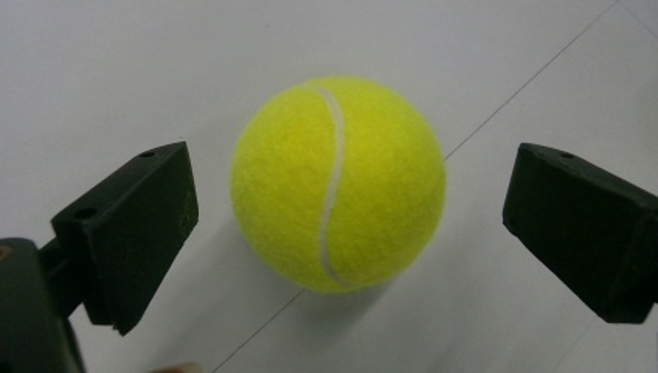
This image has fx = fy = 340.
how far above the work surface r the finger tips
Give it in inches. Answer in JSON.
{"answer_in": 1.4}
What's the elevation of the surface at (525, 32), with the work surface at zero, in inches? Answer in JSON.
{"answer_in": 0.0}
